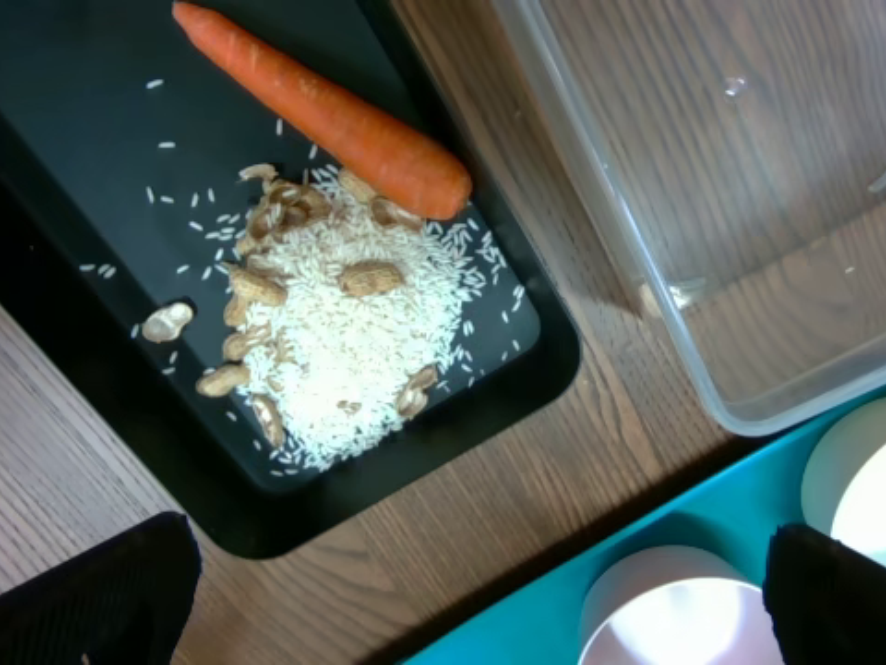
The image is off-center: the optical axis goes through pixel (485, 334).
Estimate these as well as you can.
Operator: Compute the offset of the carrot from the fingertips (where they meet when closed) in the camera frame, x right, y down, z forward, in cm.
Robot: (-3.9, -10.7, 14.1)
